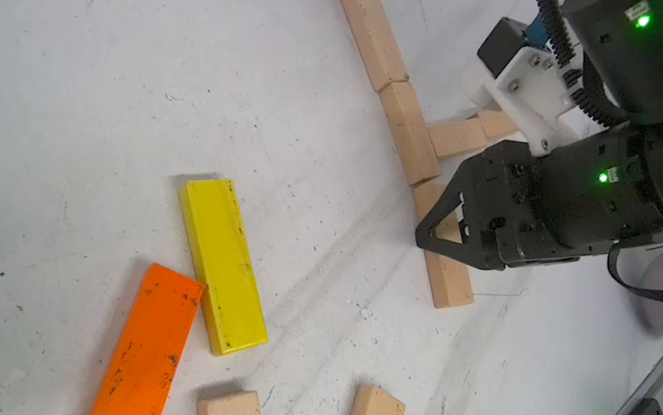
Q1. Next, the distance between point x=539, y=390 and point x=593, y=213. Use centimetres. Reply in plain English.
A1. The real-world distance between point x=539, y=390 and point x=593, y=213 is approximately 20.3 cm.

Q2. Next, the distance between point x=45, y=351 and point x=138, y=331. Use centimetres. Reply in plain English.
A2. The real-world distance between point x=45, y=351 and point x=138, y=331 is approximately 4.1 cm.

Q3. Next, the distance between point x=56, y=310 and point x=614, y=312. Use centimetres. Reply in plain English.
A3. The real-world distance between point x=56, y=310 and point x=614, y=312 is approximately 53.5 cm.

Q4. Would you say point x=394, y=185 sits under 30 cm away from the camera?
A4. No

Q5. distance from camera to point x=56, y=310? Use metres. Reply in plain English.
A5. The estimated depth of point x=56, y=310 from the camera is 0.197 m.

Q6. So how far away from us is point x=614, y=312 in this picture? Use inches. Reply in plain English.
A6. Point x=614, y=312 sits 20.3 in from the camera.

